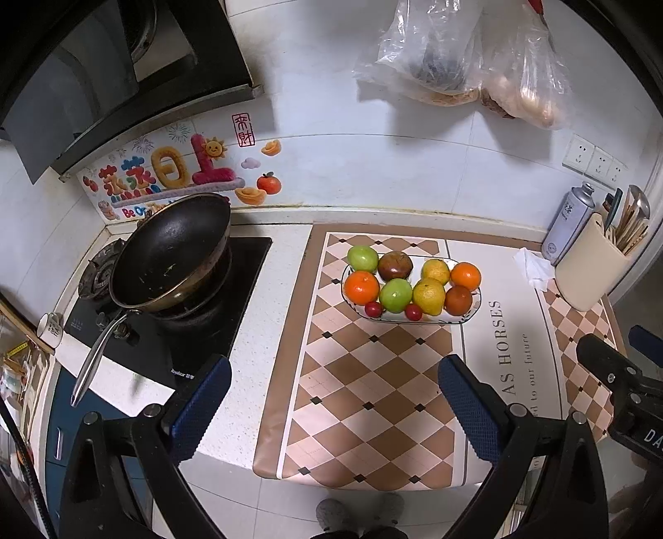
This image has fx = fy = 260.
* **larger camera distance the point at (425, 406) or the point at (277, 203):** point at (277, 203)
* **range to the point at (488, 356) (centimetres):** 38.8
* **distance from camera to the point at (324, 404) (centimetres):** 37.0
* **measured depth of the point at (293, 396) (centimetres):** 38.1
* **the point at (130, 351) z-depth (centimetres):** 43.2
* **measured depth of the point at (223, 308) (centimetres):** 49.0
